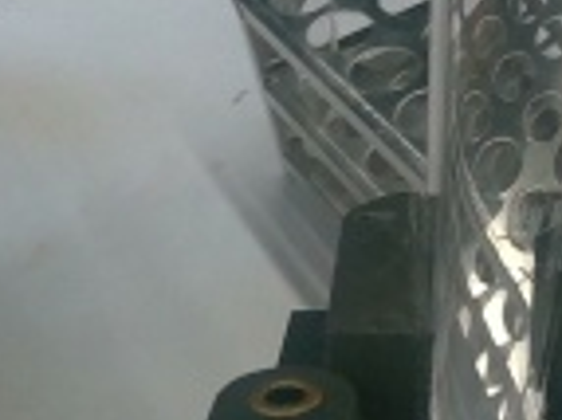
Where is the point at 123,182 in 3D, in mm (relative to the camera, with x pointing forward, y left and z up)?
(327, 55, 9)

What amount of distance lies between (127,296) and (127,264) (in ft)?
0.04

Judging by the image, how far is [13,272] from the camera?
30.5cm

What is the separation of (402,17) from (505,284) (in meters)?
0.17

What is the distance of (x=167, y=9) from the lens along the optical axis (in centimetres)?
41.0

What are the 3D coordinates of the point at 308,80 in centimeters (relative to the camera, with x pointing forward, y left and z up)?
(23.7, -0.8, 3.5)

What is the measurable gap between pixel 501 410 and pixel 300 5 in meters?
0.18

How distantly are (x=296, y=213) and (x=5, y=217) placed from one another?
107mm

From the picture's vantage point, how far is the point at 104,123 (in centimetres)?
35.6

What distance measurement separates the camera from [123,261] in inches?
11.74

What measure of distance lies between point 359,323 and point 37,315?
9.03 inches

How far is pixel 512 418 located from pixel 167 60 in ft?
1.03

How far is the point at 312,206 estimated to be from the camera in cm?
29.7

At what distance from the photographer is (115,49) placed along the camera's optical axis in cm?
39.4

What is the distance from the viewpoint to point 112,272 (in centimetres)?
29.5

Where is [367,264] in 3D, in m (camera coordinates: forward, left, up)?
(0.084, -0.009, -0.005)

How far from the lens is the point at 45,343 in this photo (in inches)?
10.98

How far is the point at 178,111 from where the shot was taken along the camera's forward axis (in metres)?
0.35
